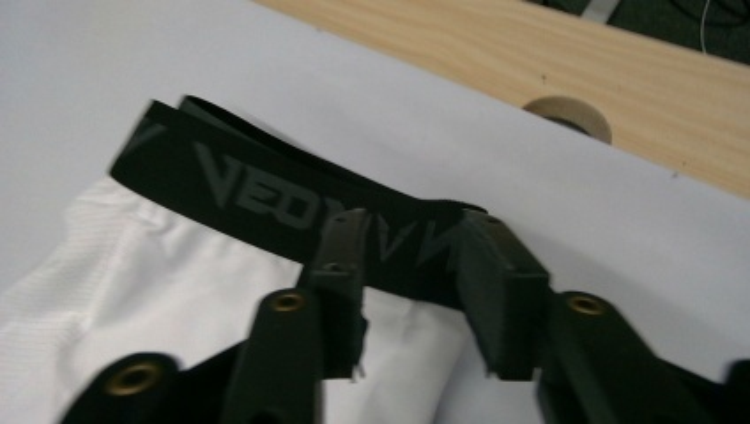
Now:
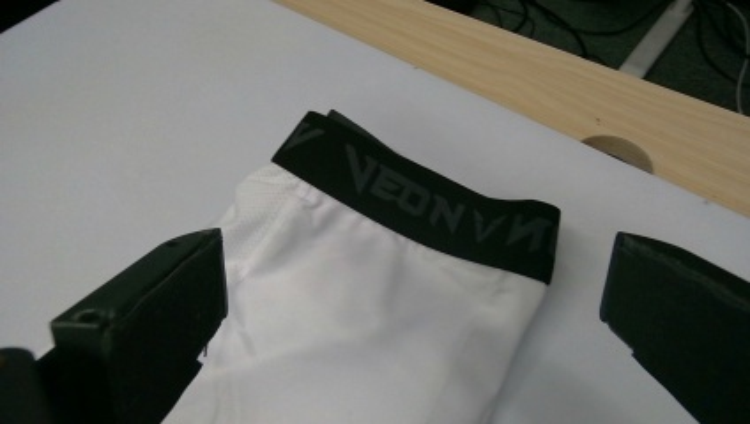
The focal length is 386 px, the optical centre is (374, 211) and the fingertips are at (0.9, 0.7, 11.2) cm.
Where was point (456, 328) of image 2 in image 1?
[363, 379]
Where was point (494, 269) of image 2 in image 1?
[402, 298]
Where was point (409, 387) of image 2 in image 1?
out of view
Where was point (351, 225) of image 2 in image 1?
[217, 250]
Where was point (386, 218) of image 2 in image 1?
[261, 237]
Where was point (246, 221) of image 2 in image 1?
[74, 260]
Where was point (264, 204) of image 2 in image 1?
[96, 234]
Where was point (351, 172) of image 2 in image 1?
[206, 180]
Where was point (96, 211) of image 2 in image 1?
out of view
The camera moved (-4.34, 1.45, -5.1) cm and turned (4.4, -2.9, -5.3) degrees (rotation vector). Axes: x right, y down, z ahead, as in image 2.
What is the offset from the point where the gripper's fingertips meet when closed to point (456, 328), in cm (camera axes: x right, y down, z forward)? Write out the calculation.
Same point in image 1: (363, 379)
Lens distortion: small
With the camera's turn undone = (363, 379) rotated by (-4.4, 2.9, 5.3) degrees = (365, 414)
Parallax in x = 365 - 456 = -91 px
Pixels from centre = 365 - 374 = -9 px
Depth = (focal length × move right - pixels from centre × move ahead) / parallax = (386 × (-4.34) - (-9) × (-5.1)) / (-91) = (-1675.24 - 45.9) / (-91) = -1721.14 / (-91) = 18.9 cm
Right of the camera = (x - centre x) × depth / focal length = (456 - 374) × 18.9 / 386 = 4.0 cm
Down from the camera = (y - centre y) × depth / focal length = (328 - 211) × 18.9 / 386 = 5.7 cm
From the fingertips = (right, down, depth) - fingertips = (4.0, 5.7, 18.9) - (0.9, 0.7, 11.2) = (3.1, 5.0, 7.7) cm
Between the fingers? no
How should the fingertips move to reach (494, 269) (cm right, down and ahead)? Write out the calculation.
Same point in image 1: (402, 298)
Lens distortion: small
With the camera's turn undone = (402, 298) rotated by (-4.4, 2.9, 5.3) degrees = (413, 333)
Parallax in x = 413 - 494 = -81 px
Pixels from centre = 413 - 374 = 39 px
Depth = (focal length × move right - pixels from centre × move ahead) / parallax = (386 × (-4.34) - 39 × (-5.1)) / (-81) = (-1675.24 - (-198.9)) / (-81) = -1476.34 / (-81) = 18.2 cm
Right of the camera = (x - centre x) × depth / focal length = (494 - 374) × 18.2 / 386 = 5.7 cm
Down from the camera = (y - centre y) × depth / focal length = (269 - 211) × 18.2 / 386 = 2.7 cm
From the fingertips = (right, down, depth) - fingertips = (5.7, 2.7, 18.2) - (0.9, 0.7, 11.2) = (4.8, 2.0, 7.0) cm
Between the fingers? no
